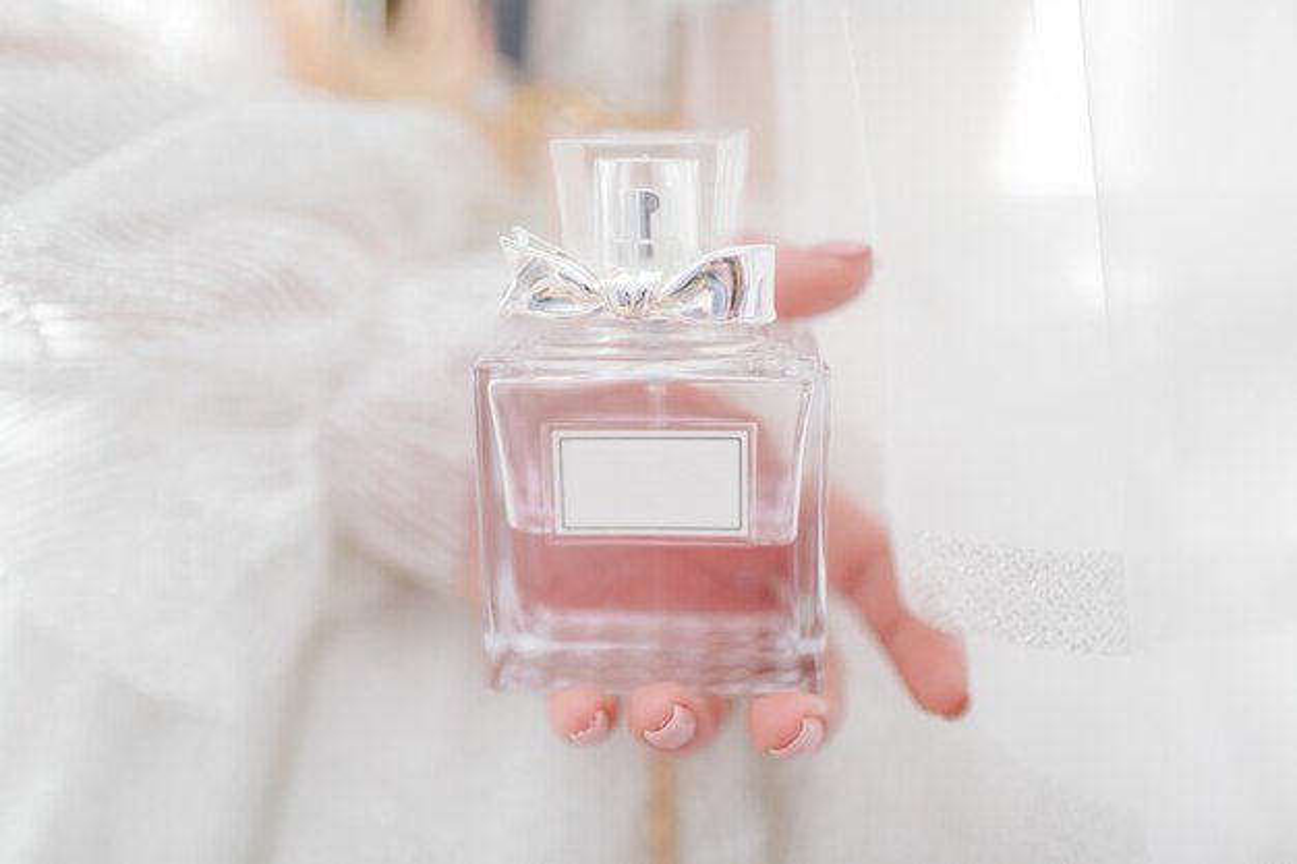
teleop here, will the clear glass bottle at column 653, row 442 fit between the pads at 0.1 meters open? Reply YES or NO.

YES

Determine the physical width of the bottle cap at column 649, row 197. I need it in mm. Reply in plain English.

The width of the bottle cap at column 649, row 197 is 38 millimeters.

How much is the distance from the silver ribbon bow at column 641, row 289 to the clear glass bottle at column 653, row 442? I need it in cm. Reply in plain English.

From the silver ribbon bow at column 641, row 289 to the clear glass bottle at column 653, row 442 it is 3.2 centimeters.

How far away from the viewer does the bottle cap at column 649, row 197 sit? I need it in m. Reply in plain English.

In camera coordinates, the bottle cap at column 649, row 197 has a depth of 0.379 meters.

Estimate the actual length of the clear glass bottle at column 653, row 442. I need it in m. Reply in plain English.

Tip to tip, the clear glass bottle at column 653, row 442 measures about 0.115 meters.

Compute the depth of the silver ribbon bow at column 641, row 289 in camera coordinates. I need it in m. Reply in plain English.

The silver ribbon bow at column 641, row 289 is at a depth of 0.382 meters.

